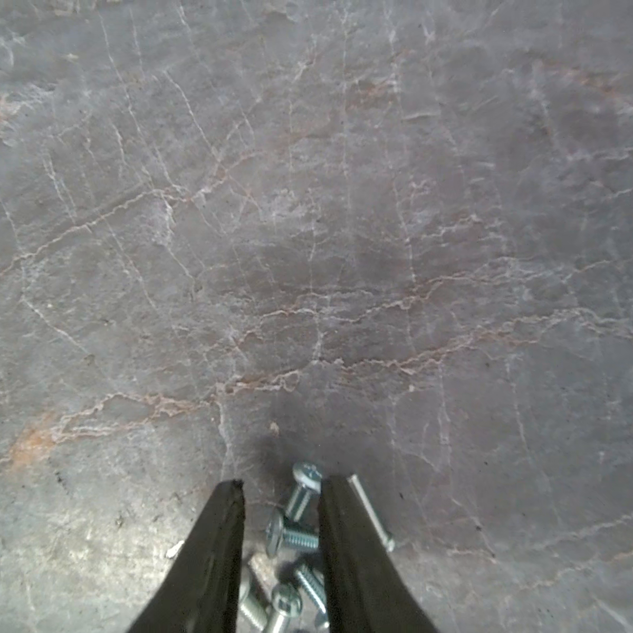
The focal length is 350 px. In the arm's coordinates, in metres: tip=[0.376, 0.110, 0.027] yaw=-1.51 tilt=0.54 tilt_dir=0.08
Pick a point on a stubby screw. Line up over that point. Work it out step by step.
Stubby screw: pixel (305, 471)
Where the gripper would land: (284, 482)
Gap right in the image ≈ 0.006 m
Gap up in the image ≈ 0.003 m
Image right, in the arm's axes = (cos(yaw), sin(yaw)) = (cos(-1.51), sin(-1.51)) = (0.061, -0.998)
Image up, in the arm's axes = (-sin(yaw), cos(yaw)) = (0.998, 0.061)
Move = gap right × image right + gap up × image up = 0.006 × (0.061, -0.998) + 0.003 × (0.998, 0.061) = (0.003, -0.006) m
Goal = tip + move = (0.376, 0.110) + (0.003, -0.006) = (0.379, 0.104) m
Length of the move = √(0.003² + (-0.006)²) = 0.007 m
Already lined up (within 0.02 m)? 0.007 < 0.02, so yes
